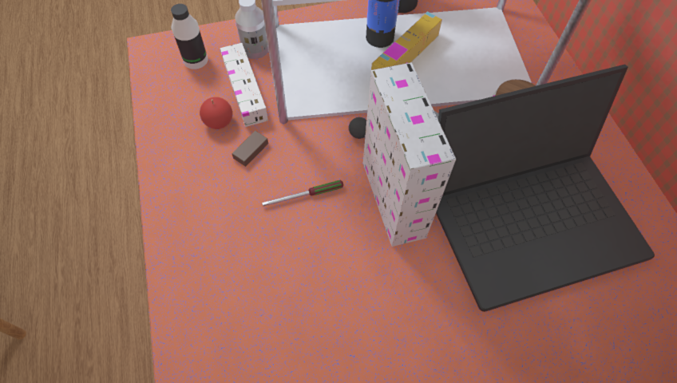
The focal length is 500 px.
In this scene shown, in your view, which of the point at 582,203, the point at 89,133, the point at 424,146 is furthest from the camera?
the point at 89,133

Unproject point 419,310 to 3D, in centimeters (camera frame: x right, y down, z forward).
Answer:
(12.5, 18.5, 78.2)

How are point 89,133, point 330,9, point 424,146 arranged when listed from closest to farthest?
point 424,146 < point 330,9 < point 89,133

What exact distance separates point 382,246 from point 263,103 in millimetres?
347

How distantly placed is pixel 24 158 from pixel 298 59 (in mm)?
1189

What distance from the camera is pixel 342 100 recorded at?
38.53 inches

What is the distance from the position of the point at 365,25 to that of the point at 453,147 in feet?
1.408

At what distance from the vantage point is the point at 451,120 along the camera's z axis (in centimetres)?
74.5

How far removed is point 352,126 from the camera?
916mm

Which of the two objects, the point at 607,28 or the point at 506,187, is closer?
the point at 506,187

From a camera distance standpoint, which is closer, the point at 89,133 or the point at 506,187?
the point at 506,187

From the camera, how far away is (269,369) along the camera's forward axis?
0.737 metres

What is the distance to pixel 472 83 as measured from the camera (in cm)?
100.2

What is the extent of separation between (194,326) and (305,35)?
63.0 cm

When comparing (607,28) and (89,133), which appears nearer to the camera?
(607,28)

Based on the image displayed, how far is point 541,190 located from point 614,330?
249 mm

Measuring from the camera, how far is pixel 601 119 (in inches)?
33.34

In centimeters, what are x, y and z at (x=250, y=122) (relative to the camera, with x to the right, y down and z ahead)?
(-16.6, -13.0, 94.9)

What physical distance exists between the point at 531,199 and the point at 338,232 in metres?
0.336

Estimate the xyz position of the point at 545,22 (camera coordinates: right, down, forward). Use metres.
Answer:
(0.452, -0.369, 1.102)

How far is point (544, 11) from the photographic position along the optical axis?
4.261 ft

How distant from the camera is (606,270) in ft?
2.637

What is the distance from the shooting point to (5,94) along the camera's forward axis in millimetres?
1832
